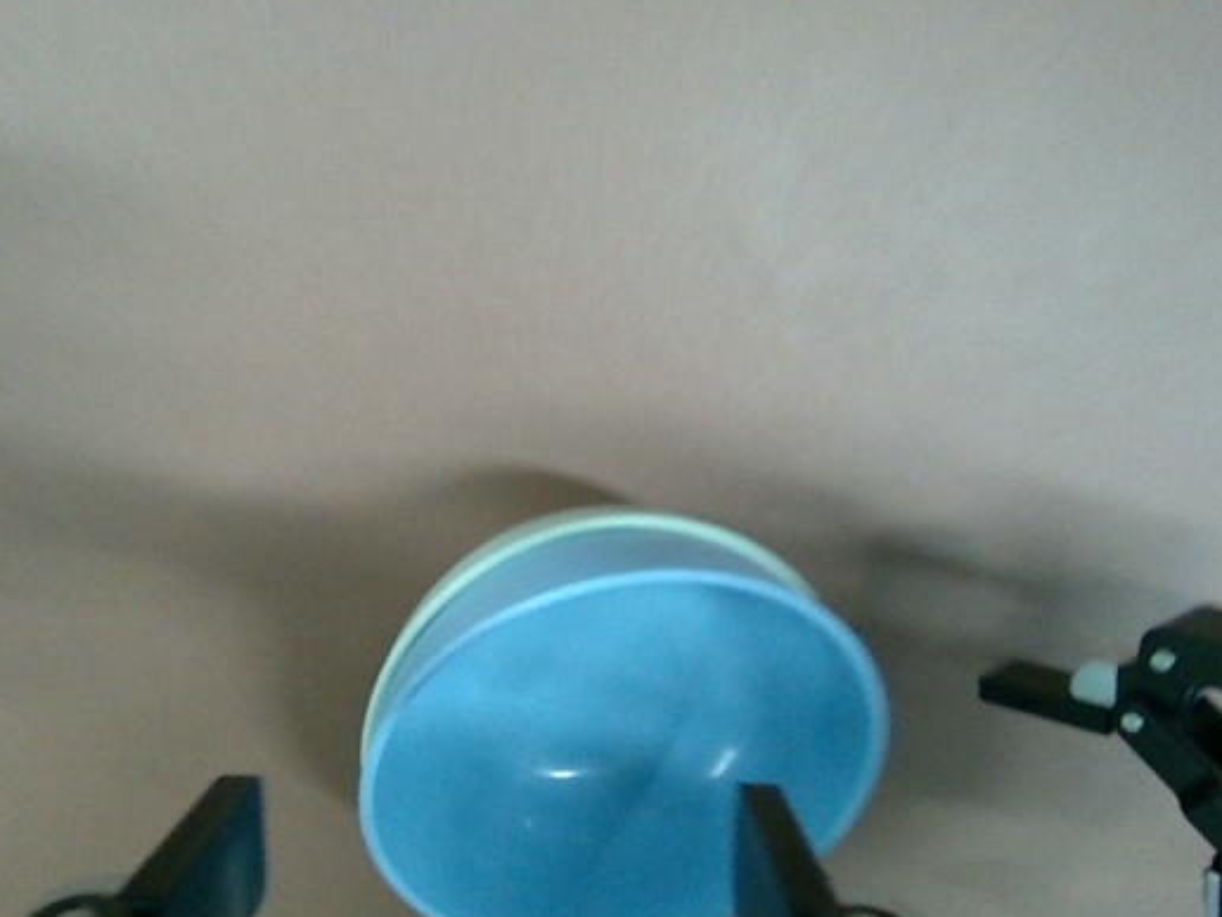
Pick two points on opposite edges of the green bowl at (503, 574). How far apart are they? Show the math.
Actual size ~ 12.7 cm
Edges: (389, 881), (811, 592)
Size in the image = sqrt((811 - 389)**2 + (881 - 592)**2) = 511 px
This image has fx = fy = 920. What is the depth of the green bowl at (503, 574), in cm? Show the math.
Depth = focal length * actual size / size in the image = 920 * 12.7 / 511 = 22.9 cm
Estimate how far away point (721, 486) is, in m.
0.285
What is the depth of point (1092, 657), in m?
0.327
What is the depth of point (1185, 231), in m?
0.284
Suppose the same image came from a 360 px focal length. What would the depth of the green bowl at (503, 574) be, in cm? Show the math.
Depth = focal length * actual size / size in the image = 360 * 12.7 / 511 = 8.9 cm
